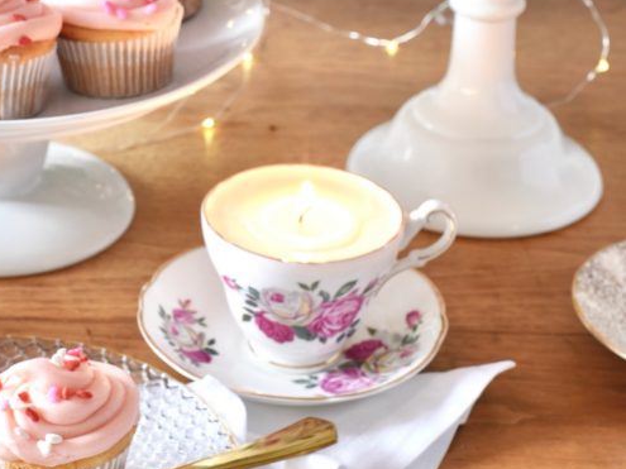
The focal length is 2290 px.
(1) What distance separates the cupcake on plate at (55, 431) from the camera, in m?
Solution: Roughly 0.933 meters
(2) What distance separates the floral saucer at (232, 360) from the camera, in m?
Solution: Roughly 1.056 meters
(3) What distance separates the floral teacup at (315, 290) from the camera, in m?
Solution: Roughly 1.019 meters
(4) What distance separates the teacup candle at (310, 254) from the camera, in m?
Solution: Roughly 1.033 meters
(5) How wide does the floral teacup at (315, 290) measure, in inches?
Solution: Roughly 3.6 inches
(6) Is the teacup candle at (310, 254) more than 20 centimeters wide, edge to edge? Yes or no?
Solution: No
